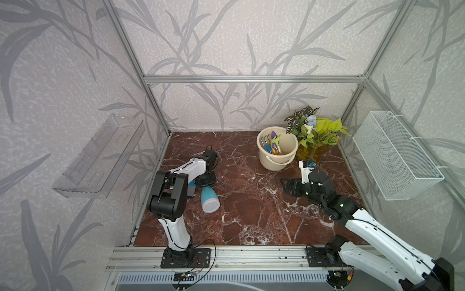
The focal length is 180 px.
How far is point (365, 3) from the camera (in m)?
0.735
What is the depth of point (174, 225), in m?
0.541
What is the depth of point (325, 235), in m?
0.814
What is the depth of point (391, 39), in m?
0.800
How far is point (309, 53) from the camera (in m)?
0.891
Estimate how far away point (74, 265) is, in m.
0.601
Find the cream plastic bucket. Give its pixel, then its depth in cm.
(277, 146), 101.2 cm
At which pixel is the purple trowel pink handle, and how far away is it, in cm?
(273, 134), 101.4 cm
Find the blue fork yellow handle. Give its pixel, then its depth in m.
(267, 147), 1.007 m
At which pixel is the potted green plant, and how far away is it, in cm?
(313, 133), 91.6 cm
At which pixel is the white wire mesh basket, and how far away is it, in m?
(402, 171), 0.621 m
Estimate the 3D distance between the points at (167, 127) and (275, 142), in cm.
74.4
